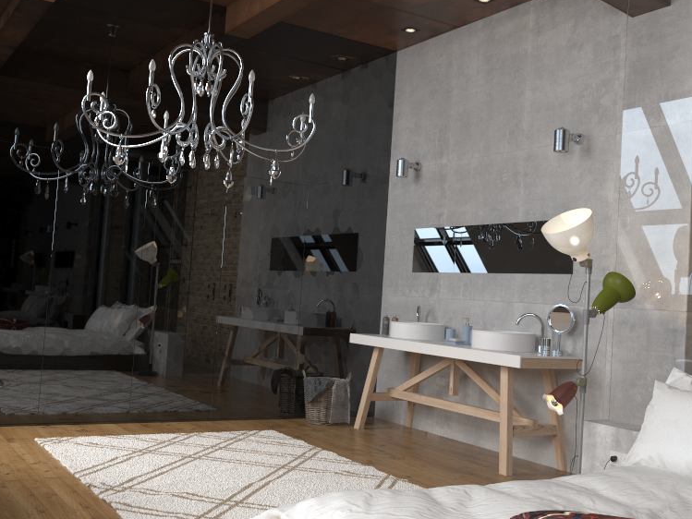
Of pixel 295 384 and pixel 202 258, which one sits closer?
pixel 202 258

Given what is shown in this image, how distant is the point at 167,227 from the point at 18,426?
180 cm

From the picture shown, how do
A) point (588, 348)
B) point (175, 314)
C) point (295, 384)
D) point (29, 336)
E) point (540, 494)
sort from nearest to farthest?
1. point (540, 494)
2. point (588, 348)
3. point (29, 336)
4. point (175, 314)
5. point (295, 384)

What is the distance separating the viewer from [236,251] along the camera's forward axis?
265 inches

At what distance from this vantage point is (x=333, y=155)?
284 inches

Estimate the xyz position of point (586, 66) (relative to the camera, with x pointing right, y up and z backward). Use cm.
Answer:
(164, 132, -557)

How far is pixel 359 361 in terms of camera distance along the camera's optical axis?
7337 millimetres

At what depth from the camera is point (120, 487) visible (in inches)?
167

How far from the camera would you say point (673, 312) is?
4108mm

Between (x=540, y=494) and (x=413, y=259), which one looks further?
(x=413, y=259)

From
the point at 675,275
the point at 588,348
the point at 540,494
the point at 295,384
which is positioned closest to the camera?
the point at 540,494

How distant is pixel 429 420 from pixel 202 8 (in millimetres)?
3813

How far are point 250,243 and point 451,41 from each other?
2394 mm

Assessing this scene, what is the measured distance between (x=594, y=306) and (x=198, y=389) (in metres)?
3.51

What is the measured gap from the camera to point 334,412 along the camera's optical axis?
6678 millimetres

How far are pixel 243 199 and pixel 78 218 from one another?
4.38ft

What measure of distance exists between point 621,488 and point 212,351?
411cm

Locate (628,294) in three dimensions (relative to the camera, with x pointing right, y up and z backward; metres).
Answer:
(1.44, -0.18, -4.16)

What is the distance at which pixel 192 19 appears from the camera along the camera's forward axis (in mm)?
6535

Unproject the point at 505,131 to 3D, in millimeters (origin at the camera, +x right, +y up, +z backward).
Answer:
(1216, 974, -6214)

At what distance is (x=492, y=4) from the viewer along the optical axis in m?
6.22

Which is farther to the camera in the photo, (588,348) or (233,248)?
(233,248)

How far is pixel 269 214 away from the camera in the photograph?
22.6 feet
